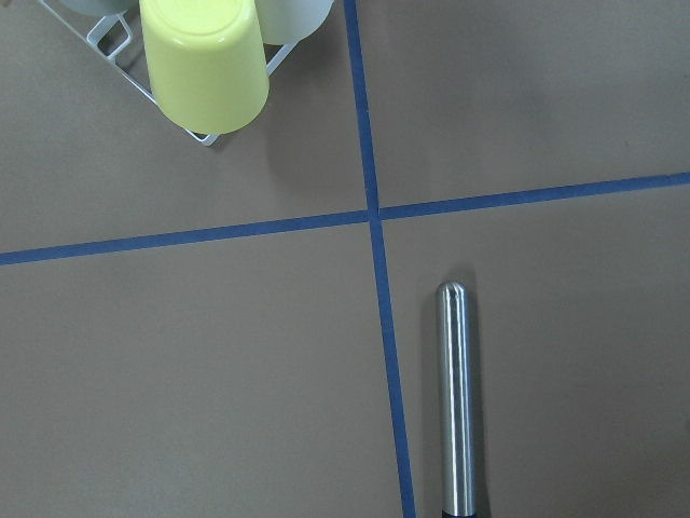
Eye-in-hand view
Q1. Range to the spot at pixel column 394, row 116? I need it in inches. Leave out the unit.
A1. 16

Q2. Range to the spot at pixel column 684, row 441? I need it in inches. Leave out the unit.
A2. 15

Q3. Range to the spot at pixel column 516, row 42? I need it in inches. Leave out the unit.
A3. 16

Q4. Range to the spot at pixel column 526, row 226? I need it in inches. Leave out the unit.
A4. 16

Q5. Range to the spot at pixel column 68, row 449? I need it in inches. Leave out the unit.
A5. 16

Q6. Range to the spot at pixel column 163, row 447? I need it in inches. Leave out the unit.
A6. 16

